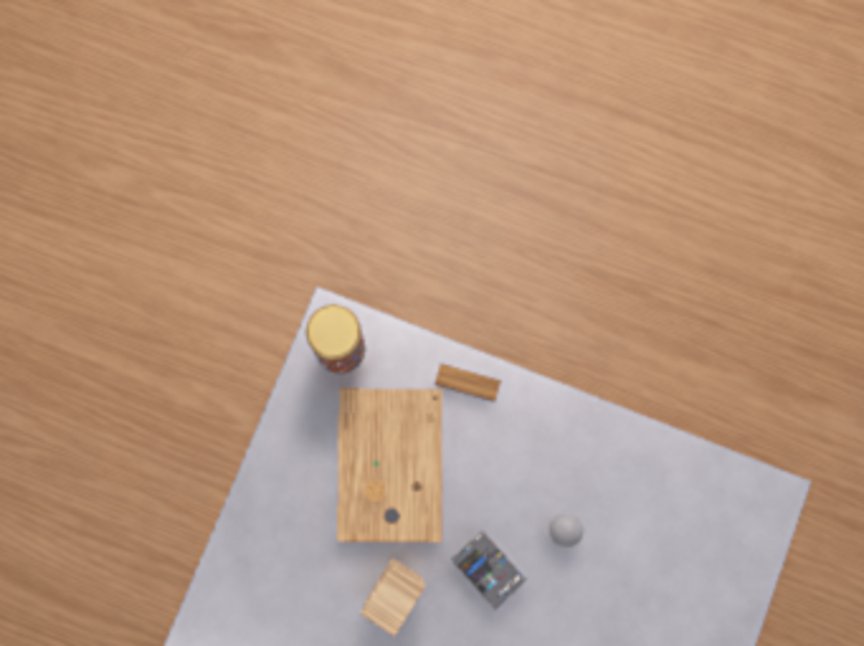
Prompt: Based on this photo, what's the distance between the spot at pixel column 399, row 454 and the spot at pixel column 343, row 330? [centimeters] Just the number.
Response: 18.3

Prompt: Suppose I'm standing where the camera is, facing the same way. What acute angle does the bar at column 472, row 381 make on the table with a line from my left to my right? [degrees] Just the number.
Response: 16

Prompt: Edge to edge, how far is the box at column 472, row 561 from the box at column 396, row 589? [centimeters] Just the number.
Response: 4.3

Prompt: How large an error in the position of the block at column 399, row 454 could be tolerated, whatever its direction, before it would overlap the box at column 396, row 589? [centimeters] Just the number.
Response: 2.2

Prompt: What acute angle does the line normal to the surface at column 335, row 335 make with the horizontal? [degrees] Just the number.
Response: 90

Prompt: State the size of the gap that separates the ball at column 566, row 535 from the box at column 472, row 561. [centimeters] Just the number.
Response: 5.8

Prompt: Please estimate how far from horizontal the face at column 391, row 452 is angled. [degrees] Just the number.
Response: 1

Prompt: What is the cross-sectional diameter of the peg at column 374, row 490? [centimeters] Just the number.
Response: 2.7

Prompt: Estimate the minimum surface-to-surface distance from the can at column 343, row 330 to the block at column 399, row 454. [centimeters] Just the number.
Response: 2.2

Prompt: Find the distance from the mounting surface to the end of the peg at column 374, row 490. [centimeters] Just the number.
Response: 0.8

